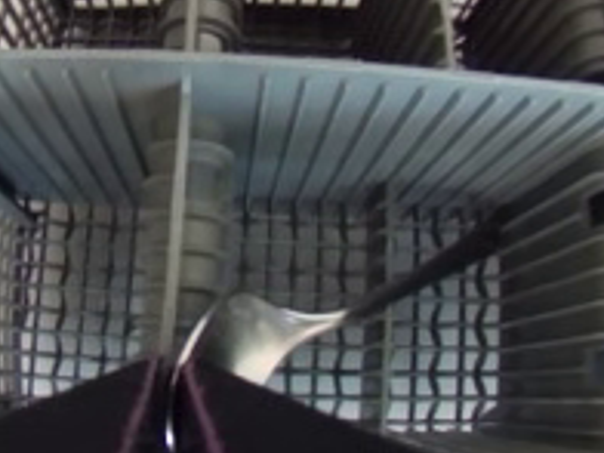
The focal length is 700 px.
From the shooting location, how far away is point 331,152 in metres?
0.156

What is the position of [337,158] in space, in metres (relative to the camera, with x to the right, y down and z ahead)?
(0.008, -0.015, 0.159)

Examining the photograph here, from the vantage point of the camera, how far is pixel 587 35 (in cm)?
15.3

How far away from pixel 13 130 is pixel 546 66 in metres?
0.130

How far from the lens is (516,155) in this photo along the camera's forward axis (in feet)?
0.506

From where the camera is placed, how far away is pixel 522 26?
6.91 inches

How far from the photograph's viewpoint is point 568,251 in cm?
16.0

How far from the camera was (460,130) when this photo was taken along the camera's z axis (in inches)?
5.55

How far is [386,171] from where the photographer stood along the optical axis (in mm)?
167

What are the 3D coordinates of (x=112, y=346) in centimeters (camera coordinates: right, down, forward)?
(-5.9, 3.9, 21.5)

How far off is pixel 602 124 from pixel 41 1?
16.2 cm

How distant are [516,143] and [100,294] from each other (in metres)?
0.134

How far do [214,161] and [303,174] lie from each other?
4.2 cm

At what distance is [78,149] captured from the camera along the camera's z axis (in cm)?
15.2

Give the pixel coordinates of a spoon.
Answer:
(269,325)
